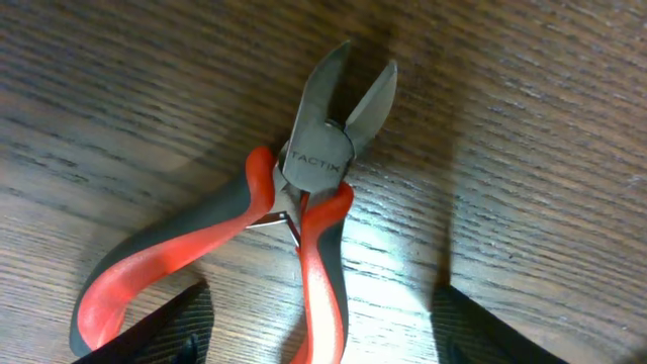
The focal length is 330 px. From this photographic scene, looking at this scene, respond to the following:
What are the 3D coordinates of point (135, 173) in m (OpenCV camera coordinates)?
(-0.045, -0.002, 0.079)

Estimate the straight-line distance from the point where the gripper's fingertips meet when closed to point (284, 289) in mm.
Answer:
11

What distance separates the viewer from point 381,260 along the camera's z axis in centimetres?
9.2

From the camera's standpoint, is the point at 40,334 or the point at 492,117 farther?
the point at 40,334

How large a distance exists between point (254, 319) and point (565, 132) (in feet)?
0.323

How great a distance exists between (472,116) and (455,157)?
0.010m

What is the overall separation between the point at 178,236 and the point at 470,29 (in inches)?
2.99

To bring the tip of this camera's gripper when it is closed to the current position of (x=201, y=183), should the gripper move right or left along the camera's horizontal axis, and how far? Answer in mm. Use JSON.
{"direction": "left", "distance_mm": 29}

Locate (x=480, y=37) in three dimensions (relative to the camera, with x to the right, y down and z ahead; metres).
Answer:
(0.032, -0.029, 0.066)

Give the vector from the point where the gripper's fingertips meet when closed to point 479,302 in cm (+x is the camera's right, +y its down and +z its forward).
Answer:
(4.9, 0.2, 0.5)

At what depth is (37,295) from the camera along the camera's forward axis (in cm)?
9.8

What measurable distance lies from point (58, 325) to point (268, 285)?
0.071m

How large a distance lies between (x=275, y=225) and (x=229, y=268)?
0.020m

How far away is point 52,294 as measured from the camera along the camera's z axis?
9.8 cm

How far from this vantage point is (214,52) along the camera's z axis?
0.067m

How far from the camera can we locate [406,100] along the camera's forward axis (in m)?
0.071

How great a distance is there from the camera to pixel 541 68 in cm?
6.9

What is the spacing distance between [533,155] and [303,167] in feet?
0.181

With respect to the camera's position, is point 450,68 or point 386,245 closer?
point 450,68

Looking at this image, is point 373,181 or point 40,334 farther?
point 40,334

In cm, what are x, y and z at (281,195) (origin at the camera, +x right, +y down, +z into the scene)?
(-0.9, 0.4, 8.0)

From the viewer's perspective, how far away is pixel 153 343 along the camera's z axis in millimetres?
63

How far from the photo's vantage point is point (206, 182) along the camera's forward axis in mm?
80

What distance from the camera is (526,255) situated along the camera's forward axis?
91mm
